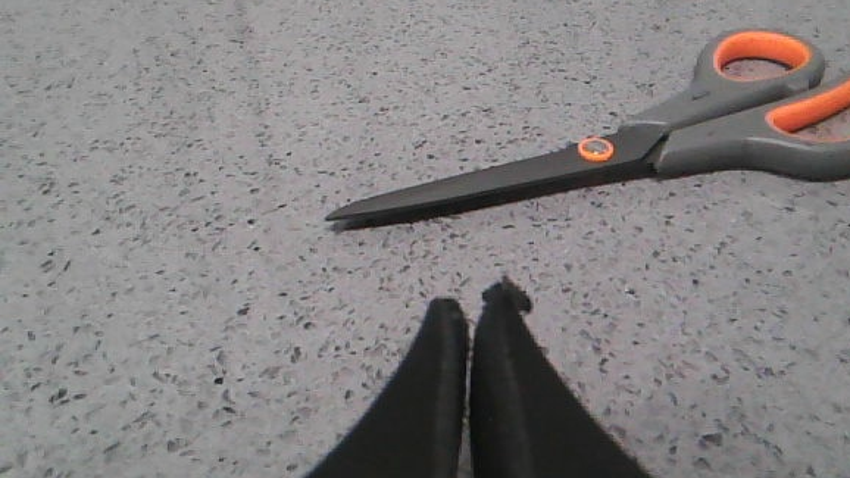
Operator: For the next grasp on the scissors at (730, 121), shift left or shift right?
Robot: right
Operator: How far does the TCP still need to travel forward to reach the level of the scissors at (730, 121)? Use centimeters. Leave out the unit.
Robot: 12
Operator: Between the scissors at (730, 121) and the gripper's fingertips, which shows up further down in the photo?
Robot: the gripper's fingertips
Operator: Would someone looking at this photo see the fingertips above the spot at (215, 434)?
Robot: yes
